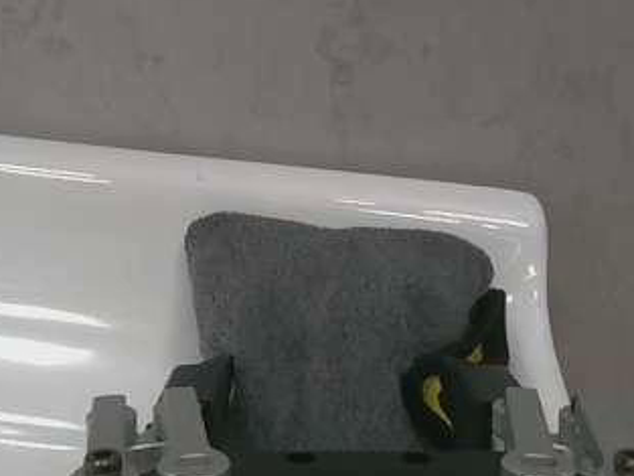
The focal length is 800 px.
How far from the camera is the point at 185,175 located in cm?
28.7

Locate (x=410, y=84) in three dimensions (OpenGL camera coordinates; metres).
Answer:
(0.033, 0.055, -0.282)

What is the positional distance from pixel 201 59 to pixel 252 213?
58 mm

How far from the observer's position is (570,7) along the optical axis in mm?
266

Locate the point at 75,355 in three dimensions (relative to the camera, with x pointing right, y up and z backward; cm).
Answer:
(-8.4, -4.1, -27.5)

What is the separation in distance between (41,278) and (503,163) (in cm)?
17.5

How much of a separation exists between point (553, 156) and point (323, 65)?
0.094m

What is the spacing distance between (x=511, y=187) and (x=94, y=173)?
0.514 ft

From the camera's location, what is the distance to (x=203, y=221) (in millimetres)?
271

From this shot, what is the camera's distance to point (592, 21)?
269 mm

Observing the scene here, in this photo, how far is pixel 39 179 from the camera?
0.280 m

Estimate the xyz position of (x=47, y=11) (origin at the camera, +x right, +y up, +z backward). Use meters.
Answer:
(-0.094, 0.079, -0.269)

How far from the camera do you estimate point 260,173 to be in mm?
292

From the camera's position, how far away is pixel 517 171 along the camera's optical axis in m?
0.300

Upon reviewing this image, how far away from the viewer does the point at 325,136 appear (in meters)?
0.293

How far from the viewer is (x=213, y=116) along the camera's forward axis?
289 mm

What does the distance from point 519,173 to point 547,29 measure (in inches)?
2.21
